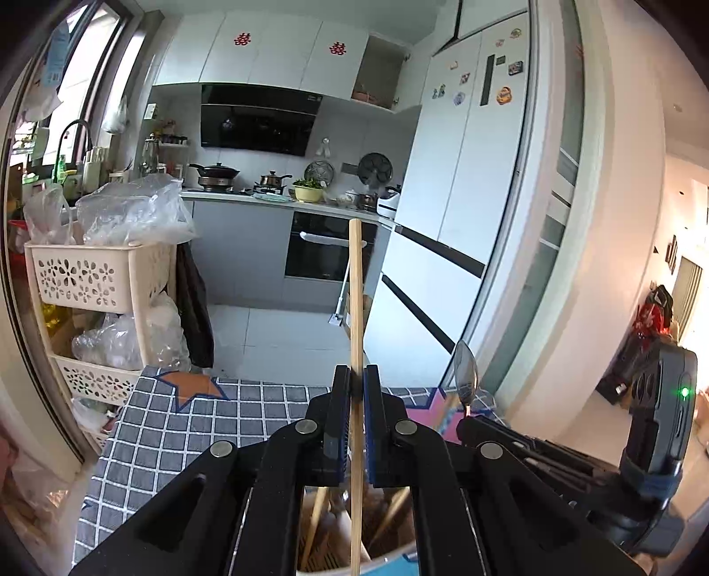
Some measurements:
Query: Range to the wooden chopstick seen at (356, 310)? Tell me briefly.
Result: It's about 5.2 inches away.
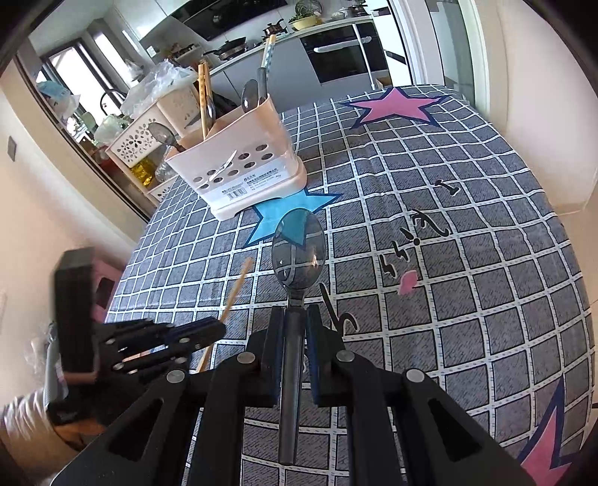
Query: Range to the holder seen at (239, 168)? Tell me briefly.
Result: It's about 10.7 inches away.
